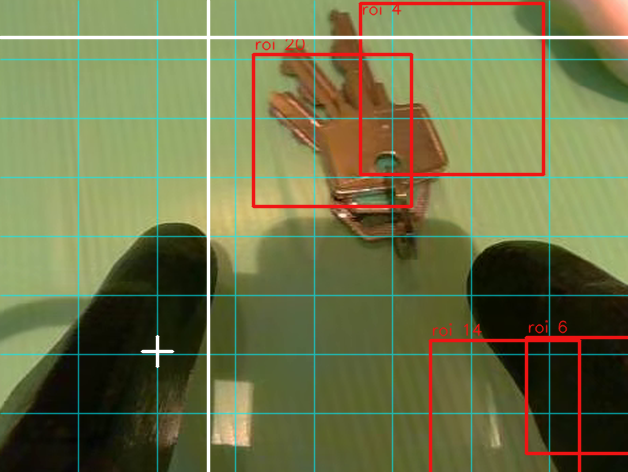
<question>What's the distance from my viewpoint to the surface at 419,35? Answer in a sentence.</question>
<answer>Along the camera's viewing axis, the surface at 419,35 is 14.5 cm out.</answer>
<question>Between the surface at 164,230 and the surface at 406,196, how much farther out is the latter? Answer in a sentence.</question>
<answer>Taking the surface at 164,230 as the reference, the surface at 406,196 is farther away by 2.7 cm.</answer>
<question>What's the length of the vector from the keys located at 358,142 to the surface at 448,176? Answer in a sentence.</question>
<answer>distance from the keys located at 358,142 to the surface at 448,176 is roughly 2.4 cm</answer>
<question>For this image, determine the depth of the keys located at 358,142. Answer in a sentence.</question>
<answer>The distance between the lens and the keys located at 358,142 is 12.8 cm.</answer>
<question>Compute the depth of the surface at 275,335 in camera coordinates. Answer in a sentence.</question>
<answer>Judging by eye, the surface at 275,335 is 12.2 cm from the camera.</answer>
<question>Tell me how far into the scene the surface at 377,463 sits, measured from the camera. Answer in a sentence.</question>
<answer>The image puts the surface at 377,463 at a depth of 11.4 cm.</answer>
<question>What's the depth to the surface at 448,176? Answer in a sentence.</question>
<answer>The z-distance from the camera to the surface at 448,176 is 13.3 cm.</answer>
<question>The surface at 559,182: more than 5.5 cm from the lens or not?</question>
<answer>yep</answer>
